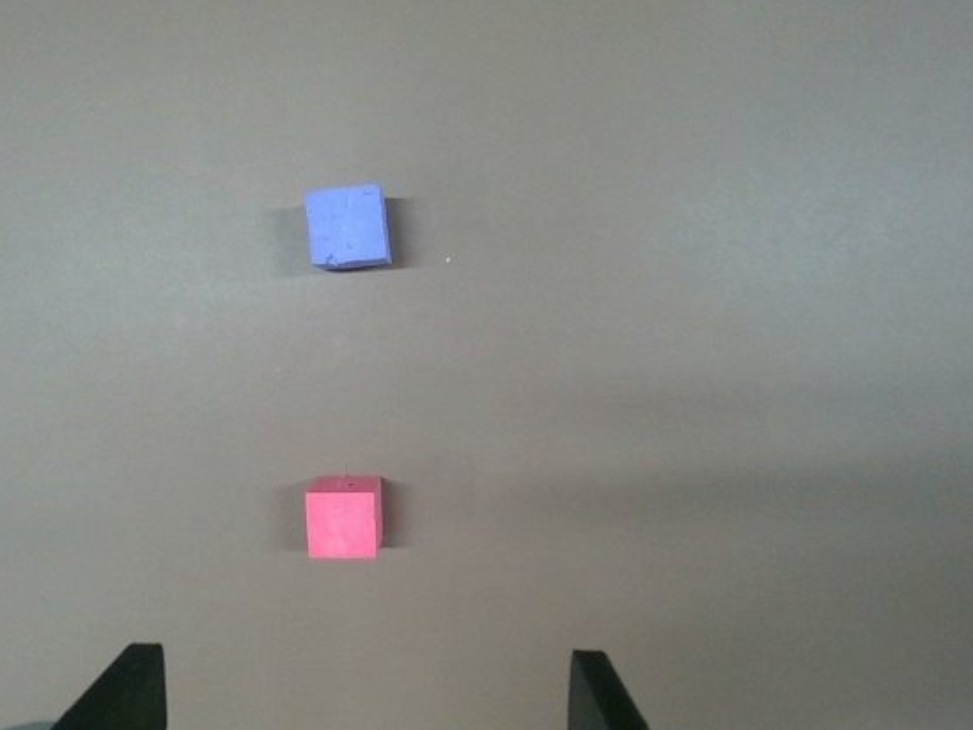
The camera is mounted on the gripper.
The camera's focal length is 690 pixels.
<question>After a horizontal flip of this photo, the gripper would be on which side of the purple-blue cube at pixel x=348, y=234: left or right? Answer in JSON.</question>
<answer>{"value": "left"}</answer>
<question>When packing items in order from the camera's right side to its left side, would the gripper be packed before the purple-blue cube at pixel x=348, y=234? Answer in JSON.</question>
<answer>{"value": "yes"}</answer>
